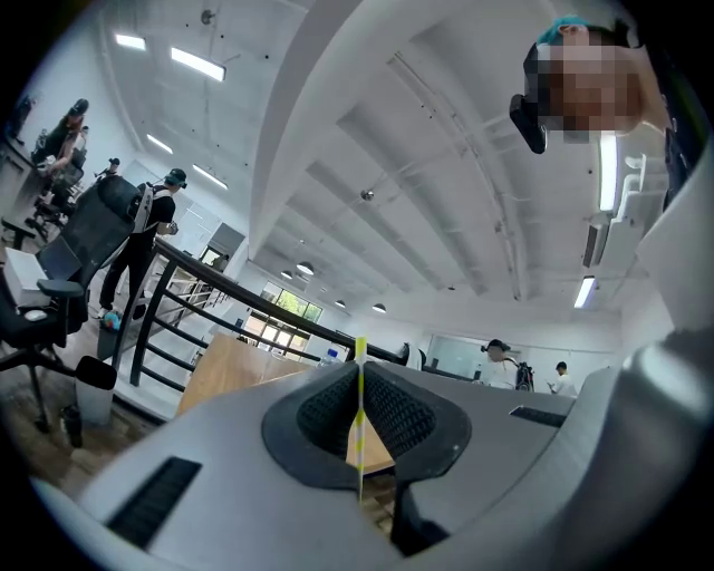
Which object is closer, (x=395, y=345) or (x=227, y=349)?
(x=227, y=349)

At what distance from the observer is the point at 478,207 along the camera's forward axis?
2576 mm

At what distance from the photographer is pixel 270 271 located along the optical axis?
736.9 cm

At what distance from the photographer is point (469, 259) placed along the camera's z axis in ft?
13.256

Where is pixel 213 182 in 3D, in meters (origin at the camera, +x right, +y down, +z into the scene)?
(-4.637, -3.211, 3.915)

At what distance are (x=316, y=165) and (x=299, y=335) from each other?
22.844 feet

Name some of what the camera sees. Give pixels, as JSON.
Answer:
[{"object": "thin straw", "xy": [360, 424]}]

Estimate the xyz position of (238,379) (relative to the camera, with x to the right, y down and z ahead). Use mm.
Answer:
(-409, 332, 454)

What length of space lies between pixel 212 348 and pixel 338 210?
174.57 inches

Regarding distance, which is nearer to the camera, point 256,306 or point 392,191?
point 256,306

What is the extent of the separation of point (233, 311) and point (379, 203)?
8.003 metres

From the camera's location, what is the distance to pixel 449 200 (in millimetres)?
2808

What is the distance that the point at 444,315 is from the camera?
235.32 inches

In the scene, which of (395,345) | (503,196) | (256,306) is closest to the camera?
(256,306)

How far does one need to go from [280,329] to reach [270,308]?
761.2 cm

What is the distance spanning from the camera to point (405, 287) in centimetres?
714.8

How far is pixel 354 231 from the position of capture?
498.7 cm

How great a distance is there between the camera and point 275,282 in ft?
24.749
